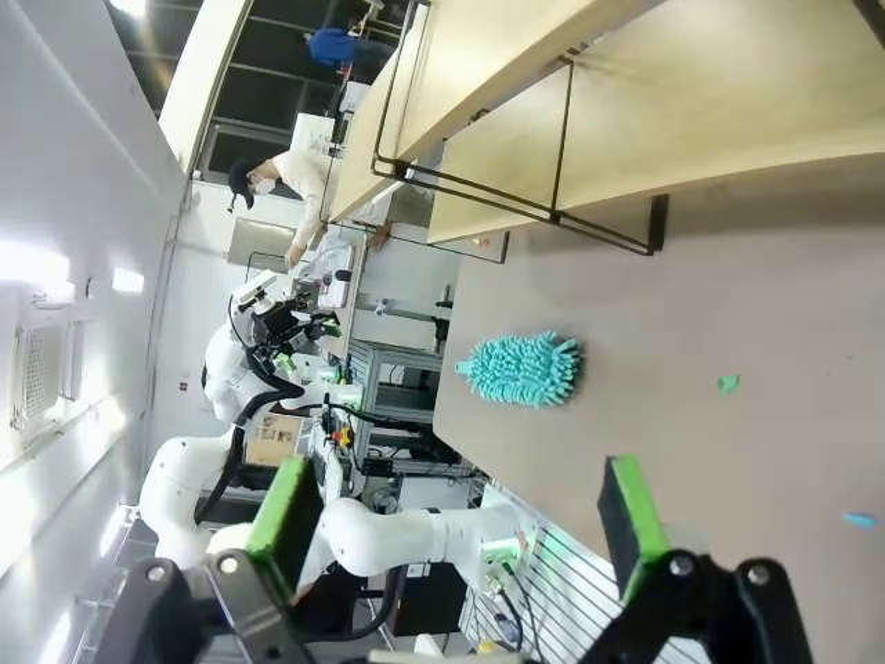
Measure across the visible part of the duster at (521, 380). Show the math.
Actual size: about 11.4 cm
Opposite edges: (518, 334), (523, 406)
Size in pixels = sqrt((523 - 518)^2 + (406 - 334)^2) = 72 px
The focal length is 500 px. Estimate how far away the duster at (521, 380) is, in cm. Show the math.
Depth = focal length * actual size / size in pixels = 500 * 11.4 / 72 = 79.2 cm
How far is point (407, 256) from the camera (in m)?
4.073
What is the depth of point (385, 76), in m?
0.591
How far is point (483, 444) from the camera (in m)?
0.918
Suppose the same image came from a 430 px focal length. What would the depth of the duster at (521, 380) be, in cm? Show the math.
Depth = focal length * actual size / size in pixels = 430 * 11.4 / 72 = 68.1 cm
